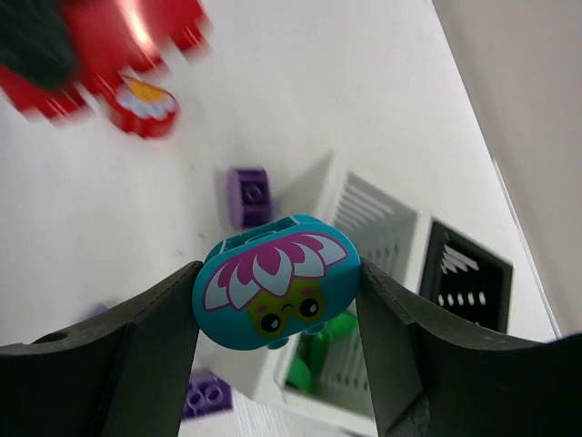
Prompt: What's the range from the camera to the point at (499, 297), in meters? Digits only.
Response: 0.328

Prompt: Which one is closer up, the point at (366, 303) or the point at (266, 43)?
Response: point at (366, 303)

Prompt: Depth estimate for the point at (249, 324), please. (Unit: meters) Digits only.
Response: 0.129

